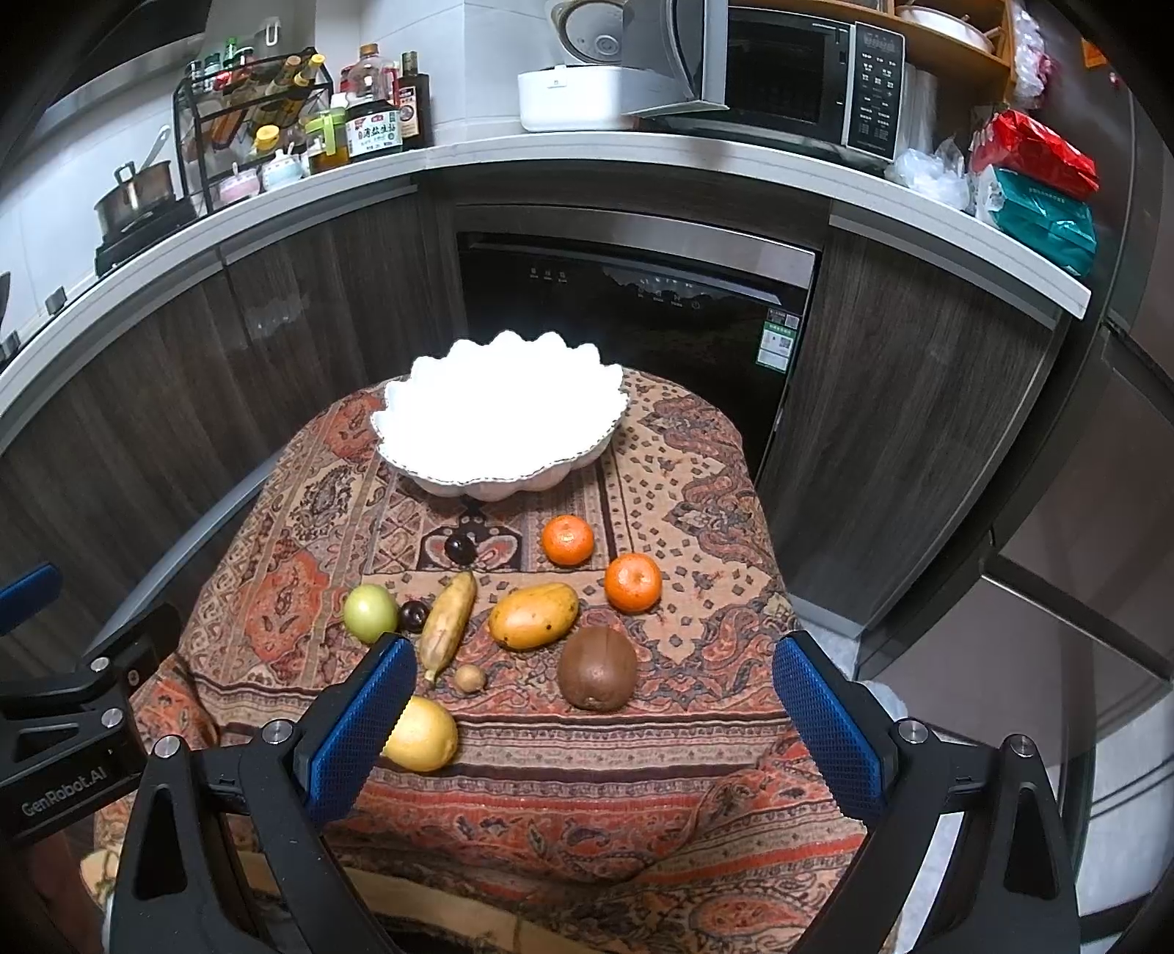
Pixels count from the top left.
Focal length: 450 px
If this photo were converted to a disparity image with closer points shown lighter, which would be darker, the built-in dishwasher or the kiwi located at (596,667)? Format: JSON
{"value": "the built-in dishwasher"}
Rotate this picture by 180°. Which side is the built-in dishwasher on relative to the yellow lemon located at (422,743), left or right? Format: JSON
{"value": "left"}
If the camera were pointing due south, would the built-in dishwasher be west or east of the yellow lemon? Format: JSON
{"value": "west"}
